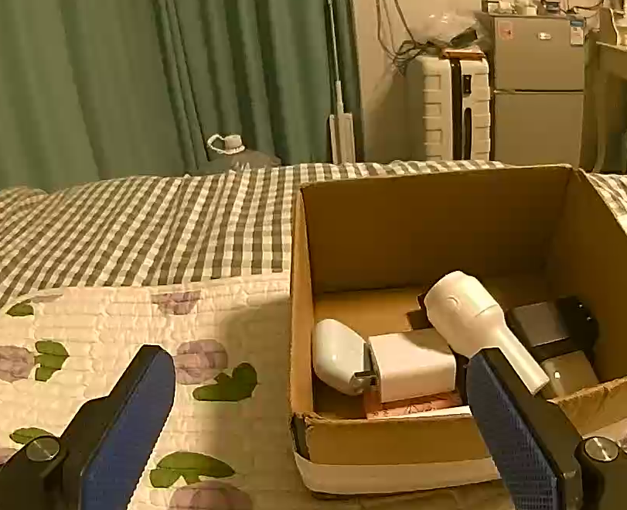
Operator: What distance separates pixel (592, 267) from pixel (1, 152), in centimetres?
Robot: 134.1 cm
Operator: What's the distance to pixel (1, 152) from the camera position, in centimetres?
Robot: 107.8 cm
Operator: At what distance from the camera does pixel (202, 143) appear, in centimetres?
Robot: 230.5 cm
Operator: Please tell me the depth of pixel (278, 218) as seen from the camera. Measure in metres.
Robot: 0.480 m
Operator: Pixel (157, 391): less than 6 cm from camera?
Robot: No
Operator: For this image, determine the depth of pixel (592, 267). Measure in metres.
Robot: 0.304 m
